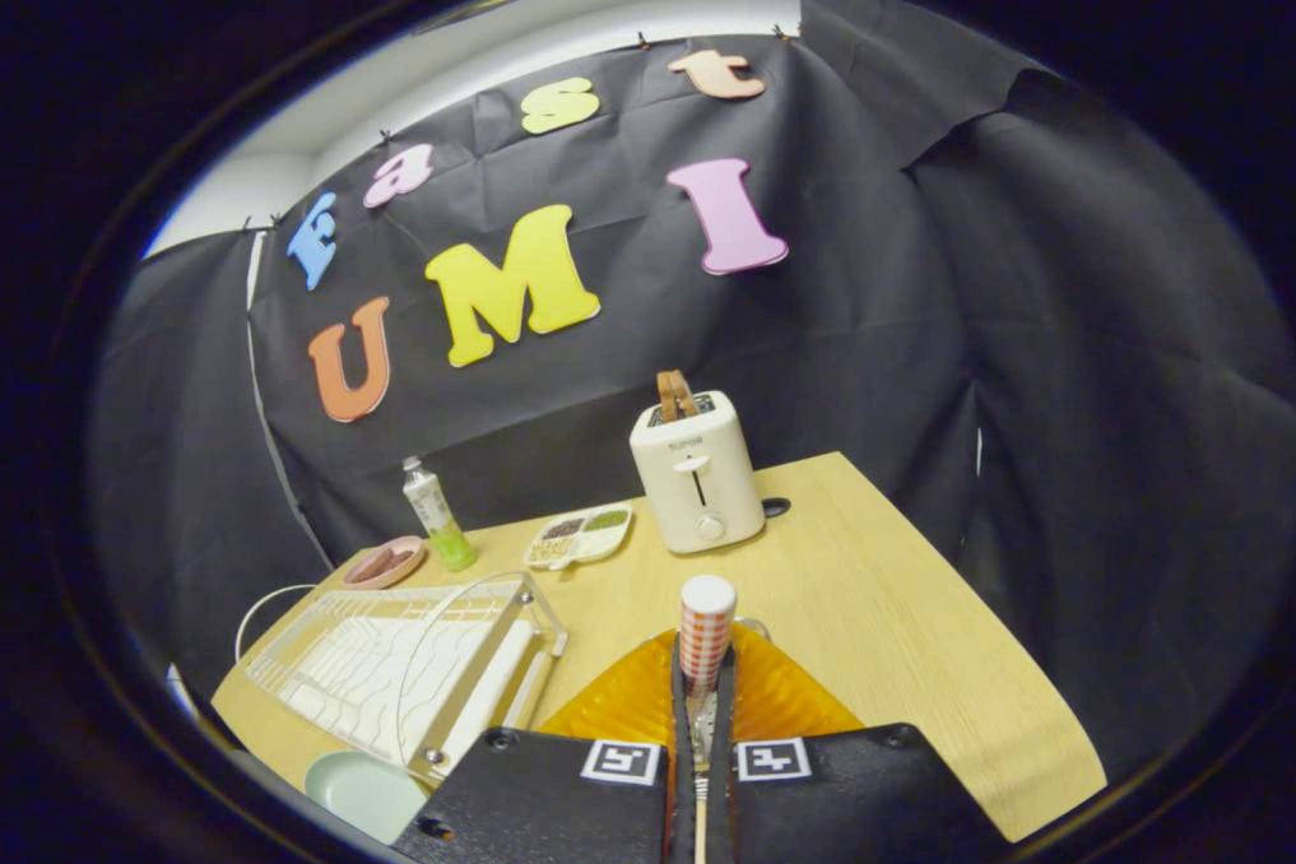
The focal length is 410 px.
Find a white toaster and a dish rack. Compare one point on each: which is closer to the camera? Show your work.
White toaster: pixel (690, 450), depth ≈ 40.4 cm
Dish rack: pixel (407, 667), depth ≈ 28.4 cm
Comparison: 28.4 < 40.4
Answer: dish rack
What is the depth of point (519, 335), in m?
0.68
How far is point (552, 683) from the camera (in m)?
0.28
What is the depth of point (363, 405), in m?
0.69
